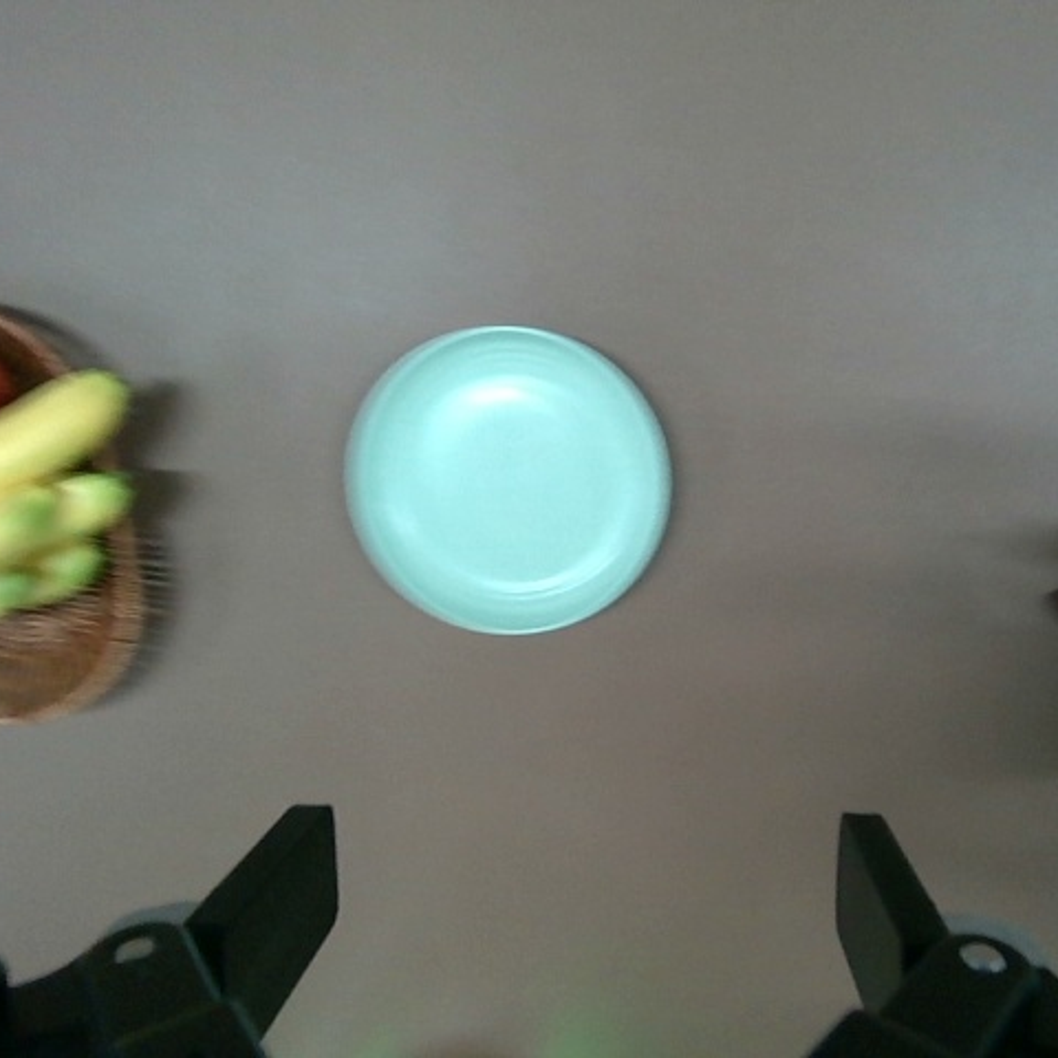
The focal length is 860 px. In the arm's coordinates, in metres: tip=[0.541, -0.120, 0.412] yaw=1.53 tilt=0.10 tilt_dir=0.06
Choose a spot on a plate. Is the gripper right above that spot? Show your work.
Plate: at (508, 477)
Spot straight below the gripper: (619, 517)
Error right in the picture ~ -0.073 m
Error up in the picture ~ 0.027 m
Picture right, in the arm's axes = (cos(yaw), sin(yaw)) = (cos(1.53), sin(1.53)) = (0.041, 0.999)
Picture up, in the arm's axes = (-sin(yaw), cos(yaw)) = (-0.999, 0.041)
Move = error right * picture right + error up * picture up = -0.073 * (0.041, 0.999) + 0.027 * (-0.999, 0.041) = (-0.030, -0.072) m
New position = tip + move = (0.541, -0.120) + (-0.030, -0.072) = (0.511, -0.192) m
Distance to move = sqrt((-0.030)**2 + (-0.072)**2) = 0.078 m
Lined up (within 0.02 m)? 0.078 >= 0.02, so no
